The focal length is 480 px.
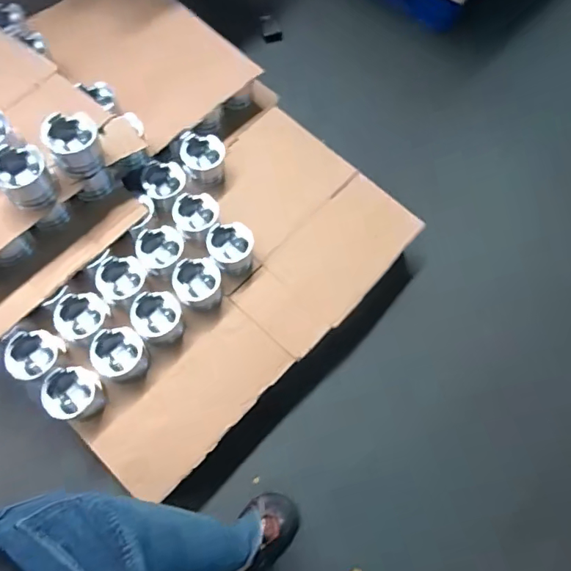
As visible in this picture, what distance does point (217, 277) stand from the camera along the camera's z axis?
3.968 ft

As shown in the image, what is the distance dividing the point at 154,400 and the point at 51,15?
3.774 ft

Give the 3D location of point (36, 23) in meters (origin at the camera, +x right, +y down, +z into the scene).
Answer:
(-0.729, -0.768, 1.415)

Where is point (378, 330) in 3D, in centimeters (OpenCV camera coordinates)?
(43.7, 21.2, 227.3)

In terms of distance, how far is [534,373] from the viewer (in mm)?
2022

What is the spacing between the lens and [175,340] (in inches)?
47.56

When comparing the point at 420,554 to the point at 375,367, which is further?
the point at 375,367

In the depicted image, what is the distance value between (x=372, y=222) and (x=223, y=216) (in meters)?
0.416

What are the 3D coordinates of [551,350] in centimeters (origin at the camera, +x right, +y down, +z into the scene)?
(111.0, 27.1, 201.7)

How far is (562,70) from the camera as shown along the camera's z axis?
200.4 cm

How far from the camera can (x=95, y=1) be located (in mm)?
1417

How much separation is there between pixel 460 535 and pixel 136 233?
1592mm

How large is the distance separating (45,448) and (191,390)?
402 mm

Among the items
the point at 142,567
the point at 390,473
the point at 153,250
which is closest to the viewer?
the point at 142,567

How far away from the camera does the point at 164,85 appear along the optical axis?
1386mm

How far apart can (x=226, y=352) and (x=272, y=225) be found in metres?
0.380

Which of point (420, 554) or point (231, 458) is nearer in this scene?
point (231, 458)

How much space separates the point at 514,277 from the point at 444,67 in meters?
0.944

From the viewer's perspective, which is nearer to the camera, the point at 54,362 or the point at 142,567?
the point at 142,567

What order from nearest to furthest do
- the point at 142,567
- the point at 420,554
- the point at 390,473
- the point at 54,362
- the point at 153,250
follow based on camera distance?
the point at 142,567 → the point at 54,362 → the point at 153,250 → the point at 420,554 → the point at 390,473

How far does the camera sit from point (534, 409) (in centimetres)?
196.7

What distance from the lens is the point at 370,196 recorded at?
137.9 centimetres

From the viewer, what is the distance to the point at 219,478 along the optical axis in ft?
3.856
